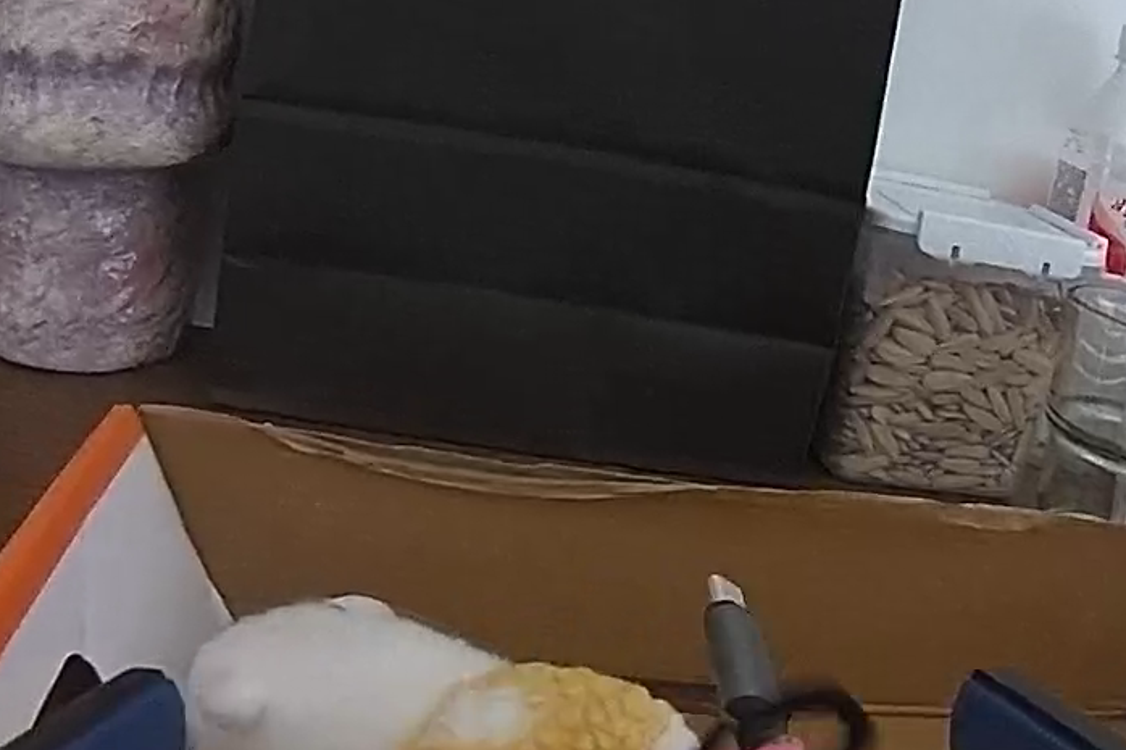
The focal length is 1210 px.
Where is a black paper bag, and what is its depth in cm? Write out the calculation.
Pixel: (565, 62)
Opposite edges: (256, 5), (880, 108)
Size in pixels = sqrt((880 - 256)**2 + (108 - 5)**2) = 632 px
Actual size ~ 25.2 cm
Depth = focal length * actual size / size in pixels = 1210 * 25.2 / 632 = 48.2 cm
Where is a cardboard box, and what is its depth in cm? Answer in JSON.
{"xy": [179, 521], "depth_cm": 31.1}
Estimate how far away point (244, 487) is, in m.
0.313
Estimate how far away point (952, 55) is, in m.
0.571
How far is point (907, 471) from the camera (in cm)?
52.6
